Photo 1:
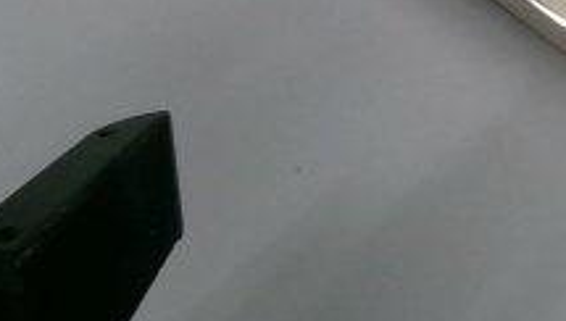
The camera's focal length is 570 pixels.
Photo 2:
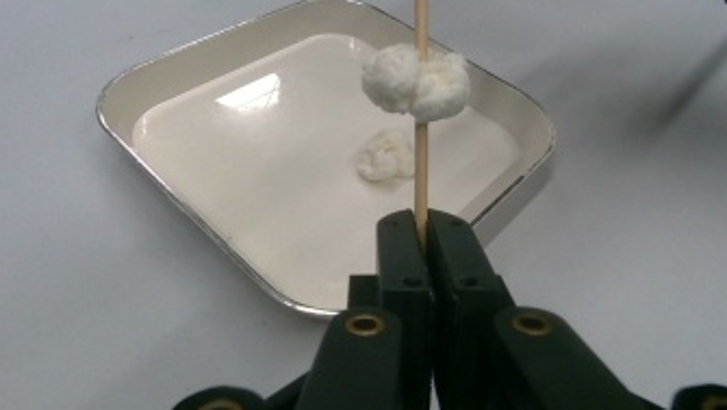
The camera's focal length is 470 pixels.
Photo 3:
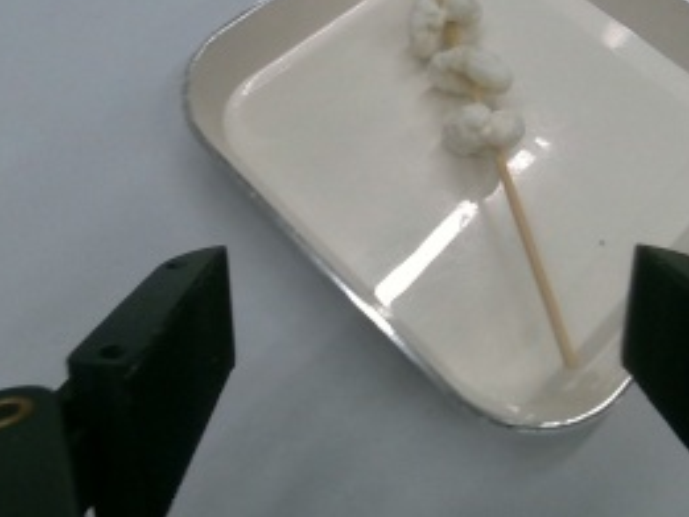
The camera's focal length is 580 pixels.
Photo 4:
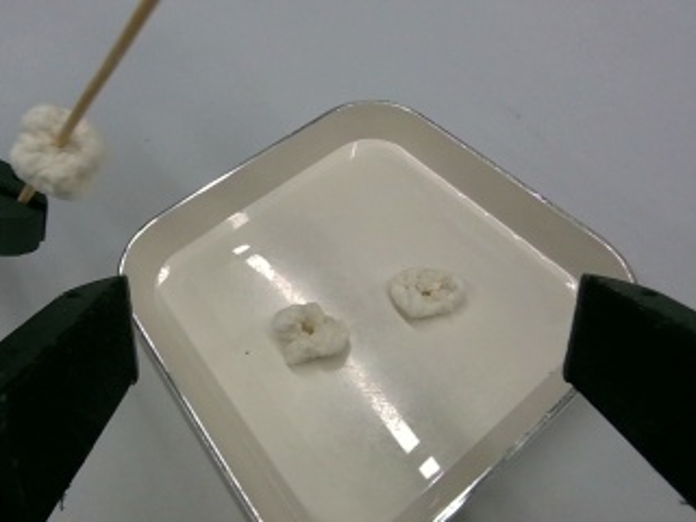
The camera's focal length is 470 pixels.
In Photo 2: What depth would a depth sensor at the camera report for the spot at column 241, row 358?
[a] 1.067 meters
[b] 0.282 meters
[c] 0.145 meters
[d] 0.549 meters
[c] 0.145 meters
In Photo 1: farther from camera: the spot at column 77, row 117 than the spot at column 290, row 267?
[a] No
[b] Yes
[b] Yes
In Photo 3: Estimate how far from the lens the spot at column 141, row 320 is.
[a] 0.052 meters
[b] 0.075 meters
[b] 0.075 meters
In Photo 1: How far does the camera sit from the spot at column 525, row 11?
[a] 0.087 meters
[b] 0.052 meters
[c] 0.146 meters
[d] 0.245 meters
[c] 0.146 meters
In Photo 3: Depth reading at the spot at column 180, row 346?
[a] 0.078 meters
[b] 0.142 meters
[a] 0.078 meters
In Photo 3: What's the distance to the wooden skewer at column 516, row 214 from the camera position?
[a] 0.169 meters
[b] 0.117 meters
[a] 0.169 meters
